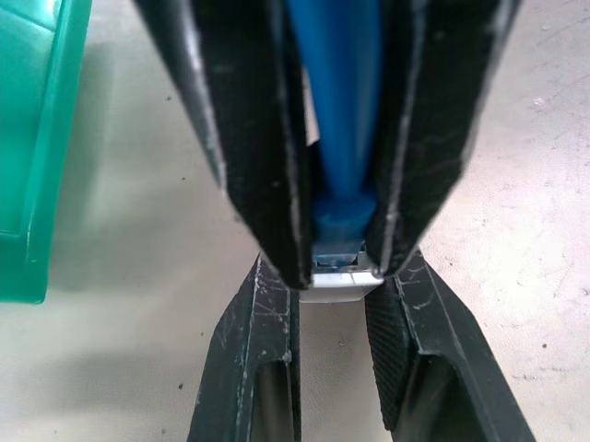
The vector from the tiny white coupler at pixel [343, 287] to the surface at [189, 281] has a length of 0.050 m.
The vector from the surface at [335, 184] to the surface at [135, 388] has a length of 0.082 m.
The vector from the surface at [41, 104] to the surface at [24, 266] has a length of 0.045 m.
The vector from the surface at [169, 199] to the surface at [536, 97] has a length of 0.116 m.
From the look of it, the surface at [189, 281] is 0.103 m from the camera.
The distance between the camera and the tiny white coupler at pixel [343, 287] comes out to 0.073 m.
